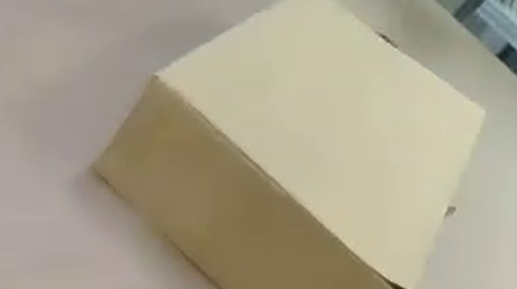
Operator: In the real world, how wide is the box located at (293, 153)? Give it in cm.
Robot: 17.9 centimeters
